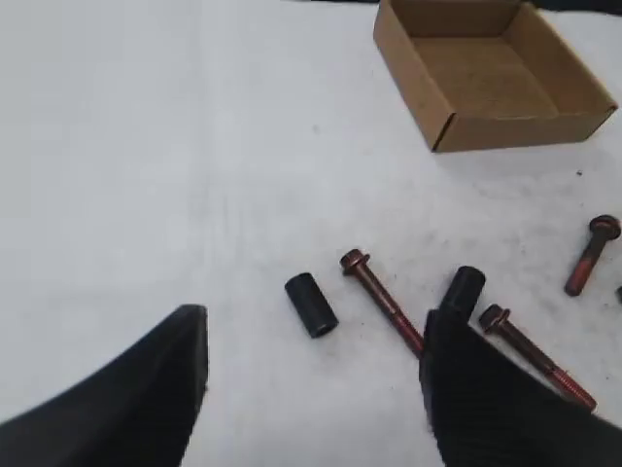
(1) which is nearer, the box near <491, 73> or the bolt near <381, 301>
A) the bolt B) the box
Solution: A)
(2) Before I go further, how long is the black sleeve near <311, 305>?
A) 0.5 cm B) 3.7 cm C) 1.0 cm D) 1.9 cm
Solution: B)
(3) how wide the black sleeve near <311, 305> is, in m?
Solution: 0.018 m.
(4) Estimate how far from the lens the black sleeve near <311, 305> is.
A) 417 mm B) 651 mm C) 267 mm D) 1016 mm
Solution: C)
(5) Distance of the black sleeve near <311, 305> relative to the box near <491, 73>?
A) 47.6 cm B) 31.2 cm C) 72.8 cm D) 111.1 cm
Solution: B)
